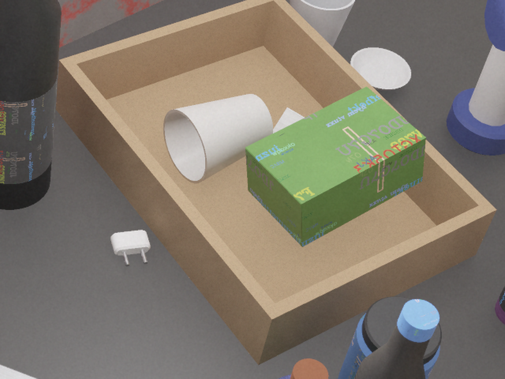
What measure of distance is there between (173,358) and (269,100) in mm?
395

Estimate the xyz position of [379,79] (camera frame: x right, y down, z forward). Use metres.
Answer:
(0.159, -0.137, 1.504)

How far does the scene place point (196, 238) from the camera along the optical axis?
1201 millimetres

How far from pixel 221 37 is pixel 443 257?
1.270 ft

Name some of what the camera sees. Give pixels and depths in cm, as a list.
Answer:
- plug (130, 244): 124.3 cm
- cup (215, 133): 128.3 cm

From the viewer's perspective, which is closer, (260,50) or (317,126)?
(317,126)

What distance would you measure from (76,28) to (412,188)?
27.97 inches

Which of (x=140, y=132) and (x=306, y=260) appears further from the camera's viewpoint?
(x=140, y=132)

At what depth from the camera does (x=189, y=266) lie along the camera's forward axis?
123.4cm

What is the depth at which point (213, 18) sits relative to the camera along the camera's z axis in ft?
4.65

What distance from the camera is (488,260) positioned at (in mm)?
1331

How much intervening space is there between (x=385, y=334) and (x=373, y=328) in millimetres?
12

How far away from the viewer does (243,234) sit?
1.29m

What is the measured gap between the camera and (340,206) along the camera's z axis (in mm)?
1232

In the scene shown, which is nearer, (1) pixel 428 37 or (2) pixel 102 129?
(2) pixel 102 129

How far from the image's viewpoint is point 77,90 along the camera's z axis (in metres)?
1.31

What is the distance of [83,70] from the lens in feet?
4.39

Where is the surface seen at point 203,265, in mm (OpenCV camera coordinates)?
(-48, 76, 1207)
